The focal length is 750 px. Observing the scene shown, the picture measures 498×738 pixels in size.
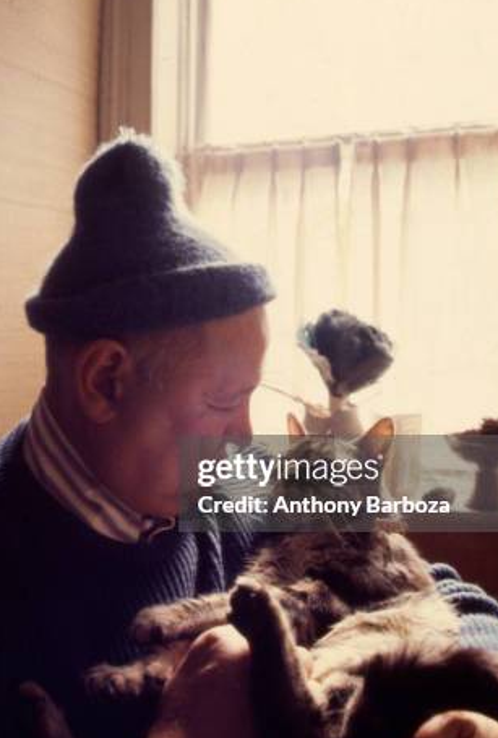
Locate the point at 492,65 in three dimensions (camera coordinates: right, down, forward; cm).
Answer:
(57, -70, 169)

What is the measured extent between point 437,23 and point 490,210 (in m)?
0.49

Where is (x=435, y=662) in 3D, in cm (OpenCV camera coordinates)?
(13, 21, 54)

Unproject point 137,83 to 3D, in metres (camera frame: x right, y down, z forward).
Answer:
(-0.31, -0.78, 1.99)

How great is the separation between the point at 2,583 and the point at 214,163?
1584 mm

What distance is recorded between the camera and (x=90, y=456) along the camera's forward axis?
62 cm

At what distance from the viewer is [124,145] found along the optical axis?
63 cm

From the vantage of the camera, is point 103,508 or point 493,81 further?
point 493,81

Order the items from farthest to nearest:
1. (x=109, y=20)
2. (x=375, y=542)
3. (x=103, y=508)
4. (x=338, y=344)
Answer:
(x=109, y=20), (x=338, y=344), (x=375, y=542), (x=103, y=508)

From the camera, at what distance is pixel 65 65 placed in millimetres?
1906

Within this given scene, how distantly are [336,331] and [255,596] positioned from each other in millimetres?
877

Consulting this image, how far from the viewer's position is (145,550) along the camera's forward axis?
0.65 meters

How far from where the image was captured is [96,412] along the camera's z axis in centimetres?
60

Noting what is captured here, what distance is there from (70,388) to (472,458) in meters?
0.99

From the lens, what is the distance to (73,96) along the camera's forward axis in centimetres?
194

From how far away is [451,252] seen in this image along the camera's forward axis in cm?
170

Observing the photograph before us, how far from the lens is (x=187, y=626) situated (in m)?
0.61

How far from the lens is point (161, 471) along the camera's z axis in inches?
23.5

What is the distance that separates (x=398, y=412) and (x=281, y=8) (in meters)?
1.11

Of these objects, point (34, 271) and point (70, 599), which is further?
point (34, 271)

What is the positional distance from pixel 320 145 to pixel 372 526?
4.20 ft

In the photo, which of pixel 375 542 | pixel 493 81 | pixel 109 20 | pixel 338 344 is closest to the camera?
pixel 375 542

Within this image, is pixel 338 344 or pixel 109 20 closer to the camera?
pixel 338 344
